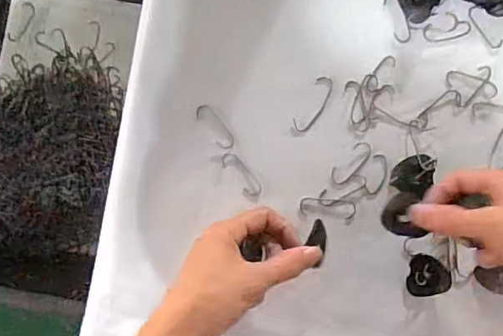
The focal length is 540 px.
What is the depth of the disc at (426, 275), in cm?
43.5
